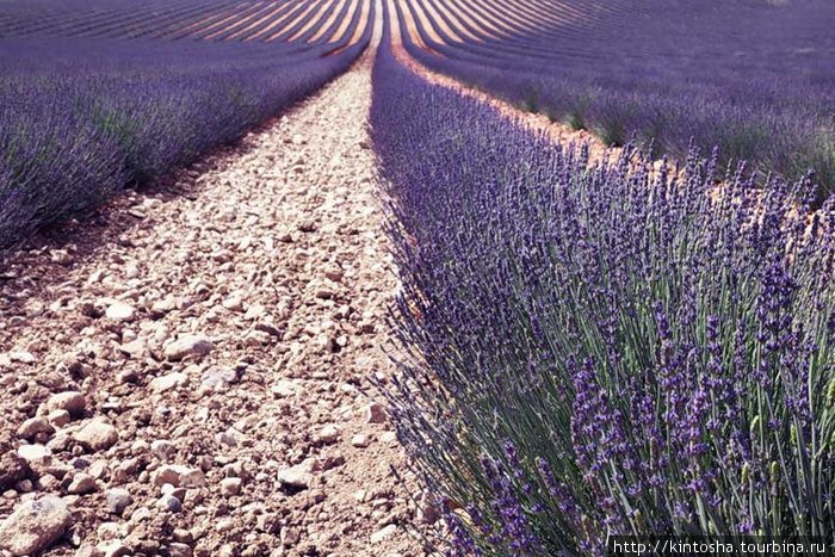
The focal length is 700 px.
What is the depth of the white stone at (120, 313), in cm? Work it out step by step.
Opposite edges: (105, 310), (135, 314)
Real size ≈ 13.6 cm
Size in pixels = √((135 - 105)² + (314 - 310)²) = 30 px
Depth = focal length · real size / size in pixels = 700 · 13.6 / 30 = 317.3 cm
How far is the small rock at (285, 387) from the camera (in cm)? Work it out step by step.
Opposite edges: (271, 389), (299, 386)
Real size ≈ 10.3 cm
Size in pixels = √((299 - 271)² + (389 - 386)²) = 28 px
Depth = focal length · real size / size in pixels = 700 · 10.3 / 28 = 257.5 cm
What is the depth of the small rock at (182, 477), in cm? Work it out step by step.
Opposite edges: (154, 474), (205, 477)
Real size ≈ 14.9 cm
Size in pixels = √((205 - 154)² + (477 - 474)²) = 51 px
Depth = focal length · real size / size in pixels = 700 · 14.9 / 51 = 204.5 cm
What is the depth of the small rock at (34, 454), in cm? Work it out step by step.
Opposite edges: (18, 453), (51, 453)
Real size ≈ 10.1 cm
Size in pixels = 51 - 18 = 33 px
Depth = focal length · real size / size in pixels = 700 · 10.1 / 33 = 214.2 cm
